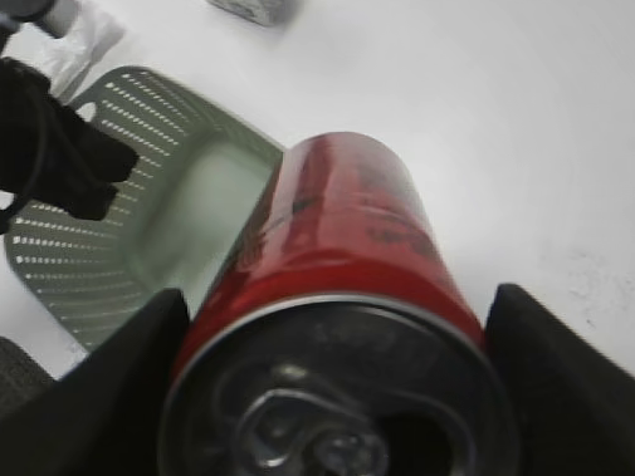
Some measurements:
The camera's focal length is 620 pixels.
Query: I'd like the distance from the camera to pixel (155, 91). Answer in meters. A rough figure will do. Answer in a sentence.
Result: From where the picture was taken, pixel (155, 91) is about 0.41 m away.
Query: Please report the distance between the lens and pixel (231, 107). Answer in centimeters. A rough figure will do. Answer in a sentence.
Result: From where the picture was taken, pixel (231, 107) is about 48 cm away.
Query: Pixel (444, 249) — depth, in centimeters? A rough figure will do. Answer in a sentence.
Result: In camera coordinates, pixel (444, 249) has a depth of 42 cm.
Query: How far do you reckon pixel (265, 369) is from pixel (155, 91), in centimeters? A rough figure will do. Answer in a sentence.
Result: Between pixel (265, 369) and pixel (155, 91), the distance is 35 cm.
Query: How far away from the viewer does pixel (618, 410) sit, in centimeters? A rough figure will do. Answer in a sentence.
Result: The depth of pixel (618, 410) is 8 cm.
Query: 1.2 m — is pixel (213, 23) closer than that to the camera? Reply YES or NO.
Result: YES.
